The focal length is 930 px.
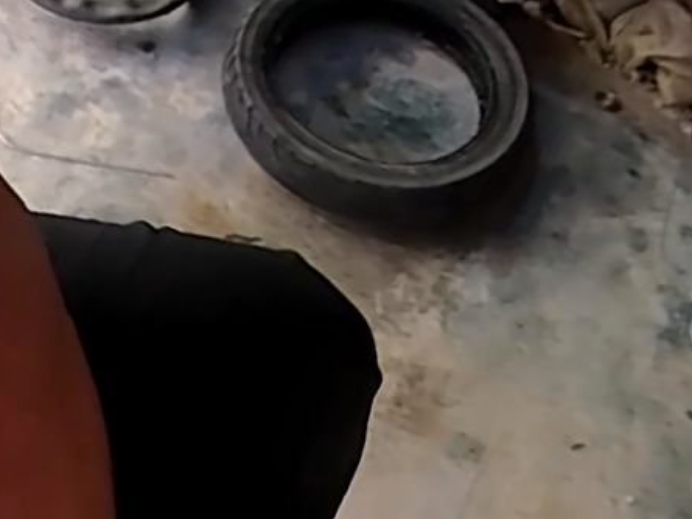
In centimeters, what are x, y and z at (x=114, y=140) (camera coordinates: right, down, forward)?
(-25.5, -13.1, 100.9)

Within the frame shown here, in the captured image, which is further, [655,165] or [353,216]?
[655,165]

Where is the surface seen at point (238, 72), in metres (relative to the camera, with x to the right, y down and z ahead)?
(-0.119, -0.208, 1.025)

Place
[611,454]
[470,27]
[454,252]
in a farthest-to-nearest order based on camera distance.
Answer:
[470,27]
[454,252]
[611,454]

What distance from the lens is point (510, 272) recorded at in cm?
101.7

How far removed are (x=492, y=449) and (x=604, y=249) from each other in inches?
11.42

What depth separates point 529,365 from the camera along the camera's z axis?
0.951 m

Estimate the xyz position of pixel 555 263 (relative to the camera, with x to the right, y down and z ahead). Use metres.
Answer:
(0.231, 0.004, 1.028)

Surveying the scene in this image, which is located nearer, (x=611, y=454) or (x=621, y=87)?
(x=611, y=454)

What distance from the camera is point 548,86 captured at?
1.189 m

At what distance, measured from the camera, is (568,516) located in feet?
2.850

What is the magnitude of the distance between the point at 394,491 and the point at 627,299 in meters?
0.352

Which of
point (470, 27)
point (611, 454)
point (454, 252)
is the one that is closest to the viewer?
point (611, 454)

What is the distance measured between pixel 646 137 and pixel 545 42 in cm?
18.6

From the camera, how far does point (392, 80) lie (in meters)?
1.128

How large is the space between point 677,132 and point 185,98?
60.1 cm

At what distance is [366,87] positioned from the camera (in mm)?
1120

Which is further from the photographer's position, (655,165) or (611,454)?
(655,165)

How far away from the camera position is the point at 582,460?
904mm

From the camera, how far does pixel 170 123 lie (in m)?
1.036

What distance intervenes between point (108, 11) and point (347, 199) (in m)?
0.364

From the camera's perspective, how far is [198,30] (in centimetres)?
113.9

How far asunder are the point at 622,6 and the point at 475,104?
0.252 metres
